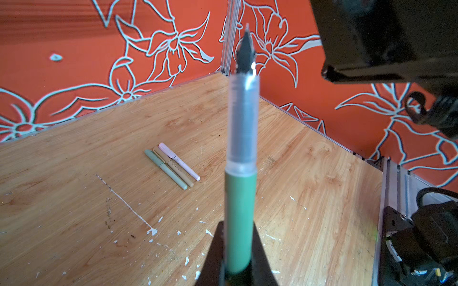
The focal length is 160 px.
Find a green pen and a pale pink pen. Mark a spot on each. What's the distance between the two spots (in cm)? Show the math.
Green pen: pixel (148, 152), depth ≈ 38.3 cm
Pale pink pen: pixel (163, 147), depth ≈ 39.8 cm
Offset across the image ≈ 3.0 cm
Depth offset = 39.8 - 38.3 = 1.5 cm
Distance = √(offset across the image² + depth offset²) = √(3.0² + 1.5²) = 3.4 cm
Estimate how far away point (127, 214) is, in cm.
29.8
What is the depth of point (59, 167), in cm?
33.2
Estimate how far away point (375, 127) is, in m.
0.54
